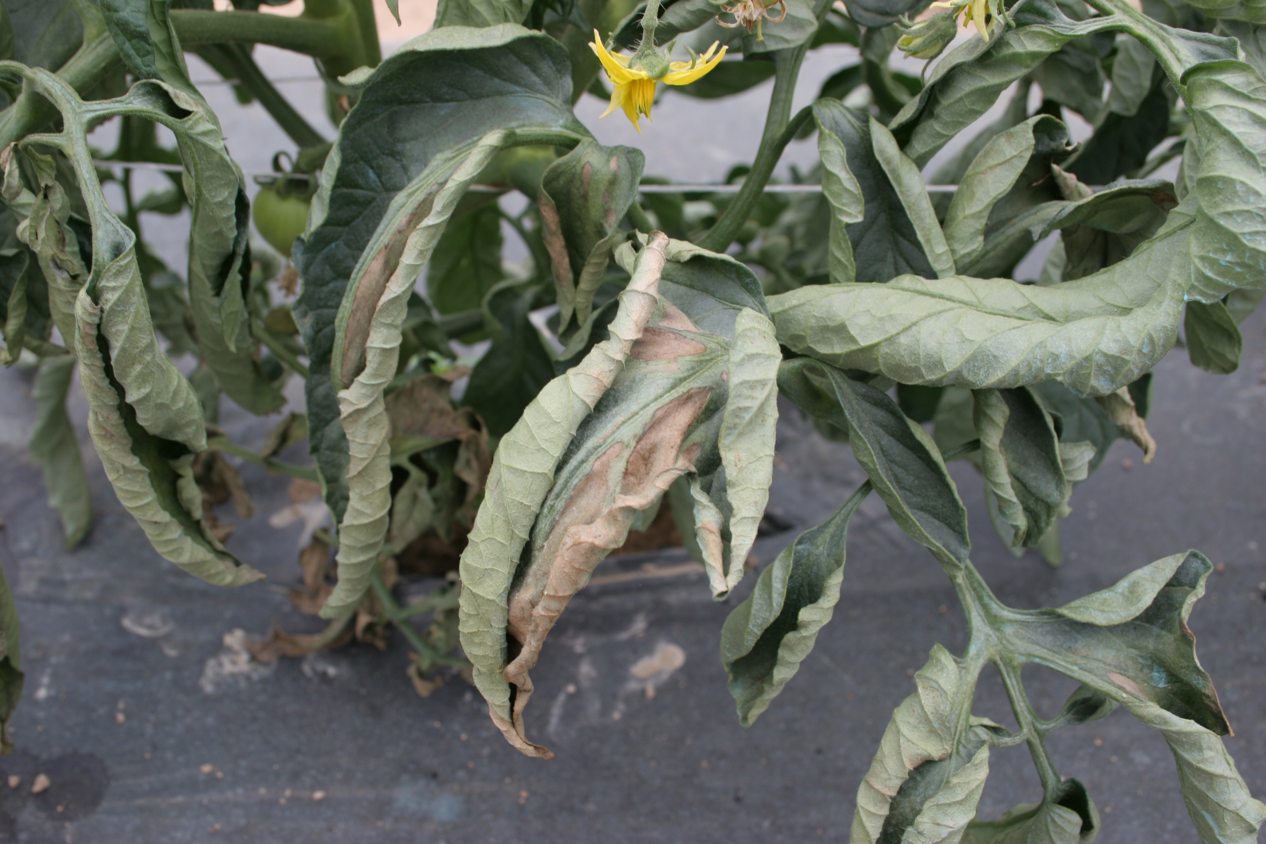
[request] For this image, is the dark green leaf at (389, 160) less than 1000 mm away from the camera? Write 1 for yes and 0 for no.
[reply] 1
[request] How far into the scene is the dried shriveled leaf at (532, 490), counting from the camera? In millimetres, please.
[reply] 477 mm.
[request] Could you work out the distance between the hairy stem at (765, 151) and the dark green leaf at (389, 160)? In millimetres, please.
[reply] 178 mm.
[request] When you look at this photo, can you tell me which of the two, the yellow tomato flower at (643, 81) or the hairy stem at (765, 151), is positioned farther away from the camera that took it?
[reply] The hairy stem.
[request] How much further from the camera does the surface at (572, 254) appear to be than the surface at (627, 402)? In millimetres, please.
[reply] 88 mm.
[request] How far from the camera would you say the surface at (180, 462) is? In millimetres, please.
[reply] 560 mm.
[request] Please tell me the depth of the surface at (3, 287) as seen from the camera. In millimetres, please.
[reply] 591 mm.
